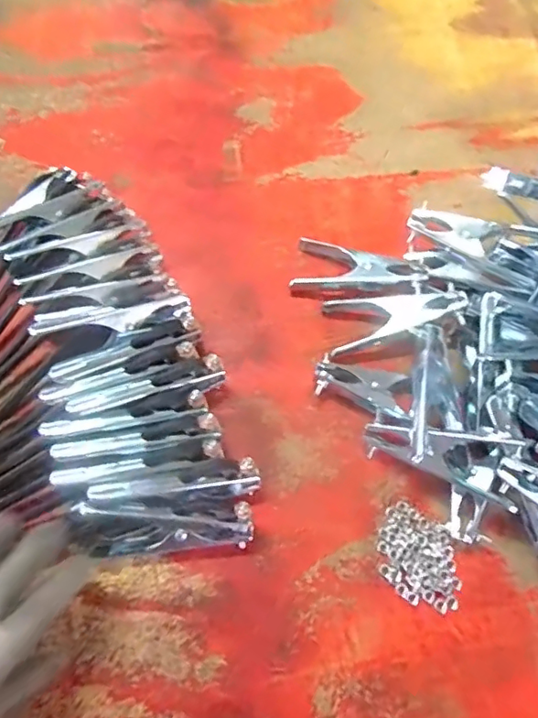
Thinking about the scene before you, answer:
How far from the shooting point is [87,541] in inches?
18.14

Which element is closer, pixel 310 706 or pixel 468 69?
pixel 310 706

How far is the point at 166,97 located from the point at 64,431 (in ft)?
1.44

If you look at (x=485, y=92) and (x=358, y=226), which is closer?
(x=358, y=226)

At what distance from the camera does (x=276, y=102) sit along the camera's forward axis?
0.68 m

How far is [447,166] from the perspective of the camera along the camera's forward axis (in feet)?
2.15

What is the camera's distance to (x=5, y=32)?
2.352ft

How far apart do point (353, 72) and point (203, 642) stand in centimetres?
66.8

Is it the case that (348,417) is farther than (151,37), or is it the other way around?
(151,37)

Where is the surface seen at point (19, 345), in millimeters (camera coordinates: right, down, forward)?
(-239, -13, 529)

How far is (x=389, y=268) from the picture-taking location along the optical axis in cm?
55.8

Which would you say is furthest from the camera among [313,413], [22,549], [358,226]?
[358,226]

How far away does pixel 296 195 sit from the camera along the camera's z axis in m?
0.63

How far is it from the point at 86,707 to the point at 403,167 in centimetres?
61.8

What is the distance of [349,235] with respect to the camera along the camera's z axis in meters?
0.61

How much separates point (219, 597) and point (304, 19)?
71.6 centimetres

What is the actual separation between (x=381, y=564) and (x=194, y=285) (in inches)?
12.74

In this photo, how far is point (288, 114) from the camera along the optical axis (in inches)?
26.50

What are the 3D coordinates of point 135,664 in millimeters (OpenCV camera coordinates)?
(-105, 241, 437)

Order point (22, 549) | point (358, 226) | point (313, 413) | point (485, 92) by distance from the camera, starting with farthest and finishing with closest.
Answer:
point (485, 92)
point (358, 226)
point (313, 413)
point (22, 549)

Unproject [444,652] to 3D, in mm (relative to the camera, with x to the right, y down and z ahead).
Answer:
(143, 239, 451)

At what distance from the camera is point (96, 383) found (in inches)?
18.72
